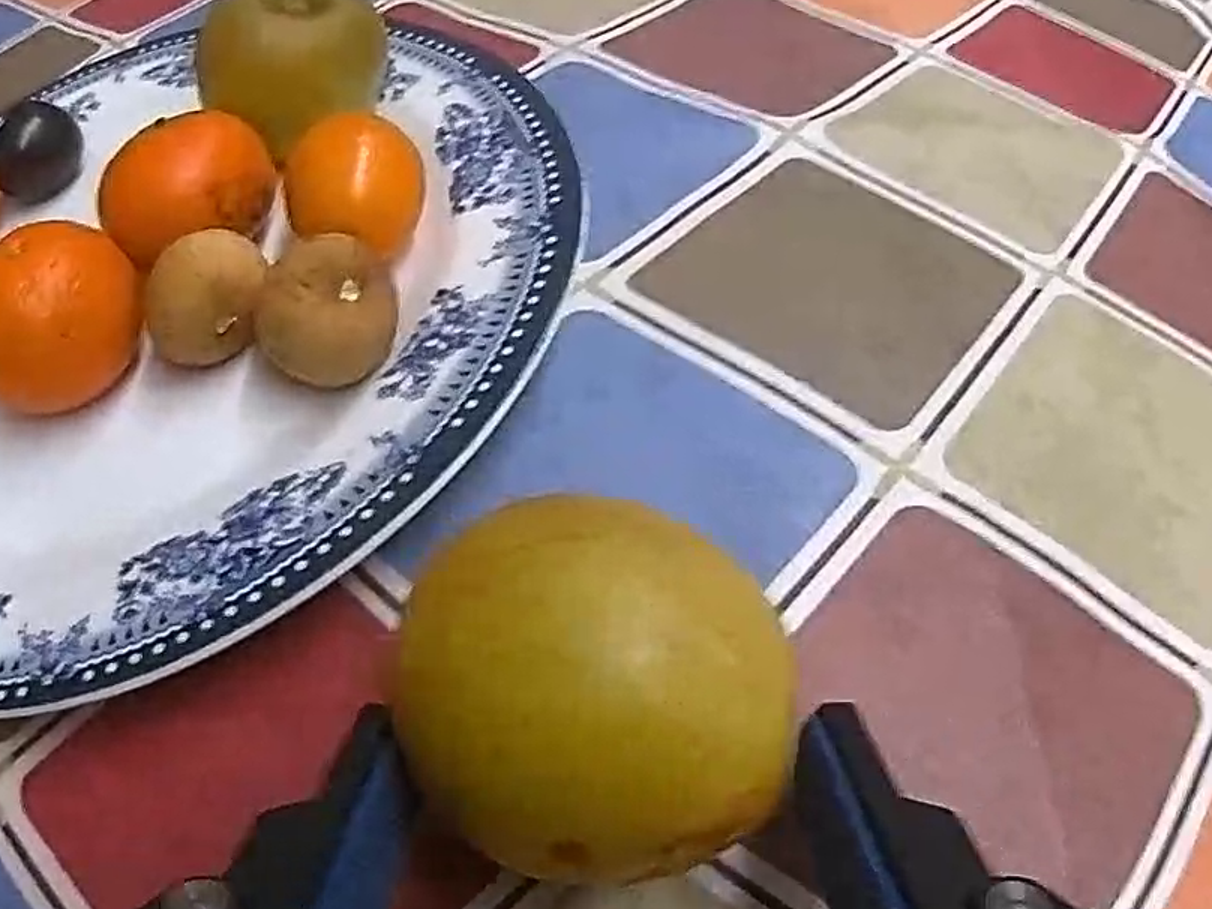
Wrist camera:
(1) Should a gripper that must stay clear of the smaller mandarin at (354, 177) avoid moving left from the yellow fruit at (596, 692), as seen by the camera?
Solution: yes
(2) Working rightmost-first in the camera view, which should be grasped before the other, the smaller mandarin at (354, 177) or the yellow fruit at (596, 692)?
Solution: the yellow fruit
